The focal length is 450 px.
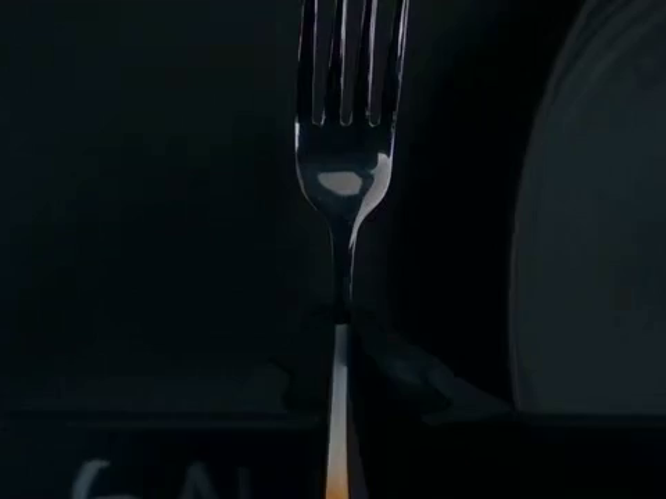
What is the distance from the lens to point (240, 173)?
124 mm

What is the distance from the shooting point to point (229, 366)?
130 millimetres

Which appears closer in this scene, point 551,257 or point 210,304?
point 210,304

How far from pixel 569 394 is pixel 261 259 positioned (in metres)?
0.130

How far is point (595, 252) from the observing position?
0.564 ft

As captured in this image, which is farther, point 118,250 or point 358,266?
point 358,266

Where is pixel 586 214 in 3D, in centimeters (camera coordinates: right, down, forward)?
(9.1, -1.3, 16.8)

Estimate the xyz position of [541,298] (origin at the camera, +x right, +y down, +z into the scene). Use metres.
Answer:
(0.074, 0.018, 0.165)

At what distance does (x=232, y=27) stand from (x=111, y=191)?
55 millimetres

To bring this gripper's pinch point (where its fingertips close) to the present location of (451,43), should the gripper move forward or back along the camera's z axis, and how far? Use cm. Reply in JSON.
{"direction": "forward", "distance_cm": 3.5}

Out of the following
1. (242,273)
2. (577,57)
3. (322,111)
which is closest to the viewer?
(322,111)

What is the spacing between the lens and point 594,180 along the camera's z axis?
0.168 metres

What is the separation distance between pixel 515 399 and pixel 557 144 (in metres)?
0.087

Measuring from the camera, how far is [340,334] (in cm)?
9.5

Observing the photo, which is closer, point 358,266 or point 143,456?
point 143,456

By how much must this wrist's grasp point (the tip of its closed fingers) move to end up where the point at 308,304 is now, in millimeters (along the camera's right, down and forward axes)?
(-10, -4, 26)

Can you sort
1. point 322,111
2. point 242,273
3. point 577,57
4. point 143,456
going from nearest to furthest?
point 143,456 → point 322,111 → point 242,273 → point 577,57

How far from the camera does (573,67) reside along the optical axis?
15.7cm

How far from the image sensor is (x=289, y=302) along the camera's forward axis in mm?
134

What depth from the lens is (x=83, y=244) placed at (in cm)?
11.2

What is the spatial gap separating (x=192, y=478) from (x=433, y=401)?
0.129 ft

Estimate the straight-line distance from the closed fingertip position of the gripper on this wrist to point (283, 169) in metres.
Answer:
0.050

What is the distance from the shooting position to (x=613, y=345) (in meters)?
0.181

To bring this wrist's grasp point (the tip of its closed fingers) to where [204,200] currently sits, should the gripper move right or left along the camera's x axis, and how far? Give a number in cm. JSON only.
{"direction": "left", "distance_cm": 3.8}

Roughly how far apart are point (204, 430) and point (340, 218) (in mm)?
77

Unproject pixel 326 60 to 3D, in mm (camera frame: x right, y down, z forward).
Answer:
(-2, -44, 106)

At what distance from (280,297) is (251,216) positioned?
2.5cm
